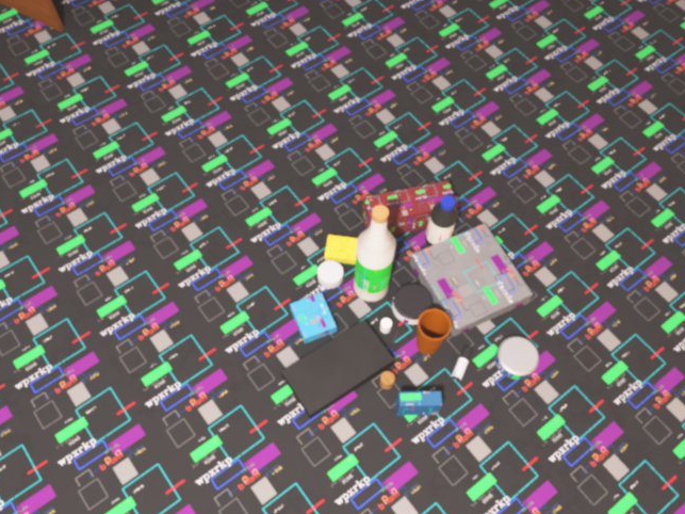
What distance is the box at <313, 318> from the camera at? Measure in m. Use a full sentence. From where the picture was taken, the box at <313, 318> is about 1.38 m away.
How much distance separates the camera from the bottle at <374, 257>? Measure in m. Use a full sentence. The bottle at <374, 257> sits 1.26 m from the camera.
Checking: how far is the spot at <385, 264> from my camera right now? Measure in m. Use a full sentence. The spot at <385, 264> lies at roughly 1.29 m from the camera.
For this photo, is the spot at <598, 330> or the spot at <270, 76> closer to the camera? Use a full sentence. Depth-wise, of the spot at <598, 330> and the spot at <270, 76>, the nearer is the spot at <598, 330>.
